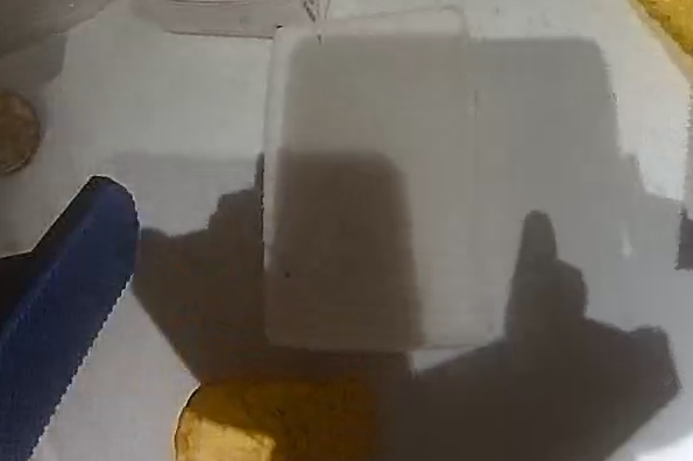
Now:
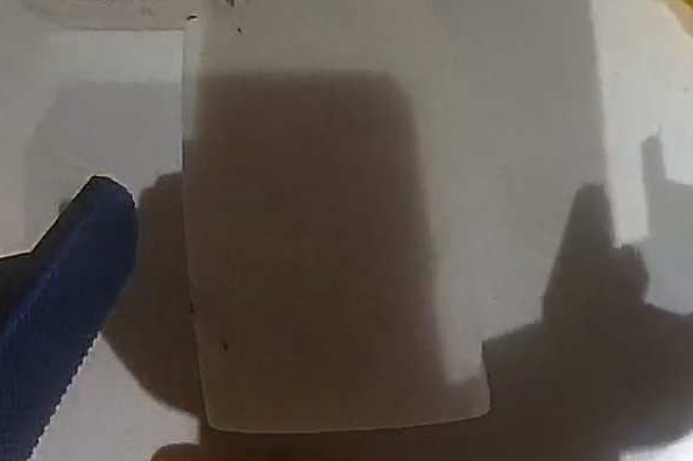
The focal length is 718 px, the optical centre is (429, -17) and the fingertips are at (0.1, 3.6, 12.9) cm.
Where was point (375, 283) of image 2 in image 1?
[409, 241]
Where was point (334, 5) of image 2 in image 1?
[395, 24]
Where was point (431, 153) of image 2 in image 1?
[460, 146]
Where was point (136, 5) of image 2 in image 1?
[235, 13]
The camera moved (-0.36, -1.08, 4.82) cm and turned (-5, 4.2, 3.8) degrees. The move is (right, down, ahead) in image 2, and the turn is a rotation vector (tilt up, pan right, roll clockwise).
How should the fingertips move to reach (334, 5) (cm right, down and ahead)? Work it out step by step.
In image 1: (395, 24)
Lens distortion: small
Without the rotation = (395, 24) rotated by (5, -4.2, -3.8) degrees = (343, -35)
Parallax in y = -35 − 5 = -40 px
Pixels from centre = -35 − (-17) = -18 px
Depth = (focal length × move down − pixels from centre × move ahead) ÷ parallax = (718 × (-1.08) − (-18) × 4.82) ÷ (-40) = (-775.44 − (-86.76)) ÷ (-40) = -688.68 ÷ (-40) = 17.2 cm
Right of the camera = (x − centre x) × depth ÷ focal length = (334 − 429) × 17.2 ÷ 718 = -2.3 cm
Down from the camera = (y − centre y) × depth ÷ focal length = (5 − (-17)) × 17.2 ÷ 718 = 0.5 cm
Offset = (right, down, depth) − fingertips = (-2.3, 0.5, 17.2) − (0.1, 3.6, 12.9) = (-2.4, -3.1, 4.3) cm
Between the fingers? no
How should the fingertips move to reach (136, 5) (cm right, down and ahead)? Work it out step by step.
In image 1: (235, 13)
Lens distortion: too large to triangulate
Depth by eye ≈ 17.4 cm
Right of the camera ≈ -7.5 cm
Down from the camera ≈ 0.6 cm
Offset = (right, down, depth) − fingertips = (-7.5, 0.6, 17.4) − (0.1, 3.6, 12.9) = (-7.6, -3.0, 4.5) cm
Between the fingers? no
